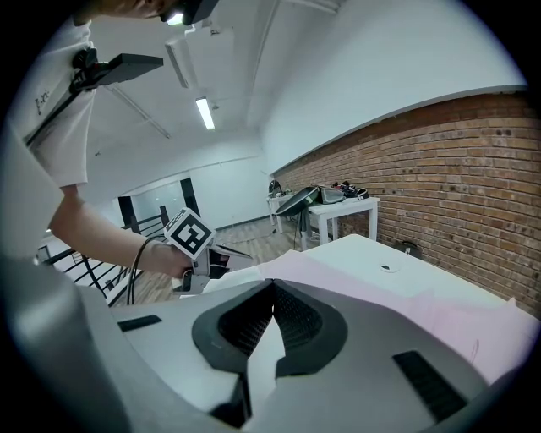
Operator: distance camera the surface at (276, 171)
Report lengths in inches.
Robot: 131.8
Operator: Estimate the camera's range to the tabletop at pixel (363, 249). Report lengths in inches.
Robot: 12.7
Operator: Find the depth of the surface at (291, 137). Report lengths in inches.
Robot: 81.6
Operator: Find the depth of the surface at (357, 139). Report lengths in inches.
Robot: 42.0
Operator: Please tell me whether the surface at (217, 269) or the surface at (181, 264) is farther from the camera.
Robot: surface at (217, 269)
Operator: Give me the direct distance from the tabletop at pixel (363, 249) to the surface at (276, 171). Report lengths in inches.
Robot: 131.0
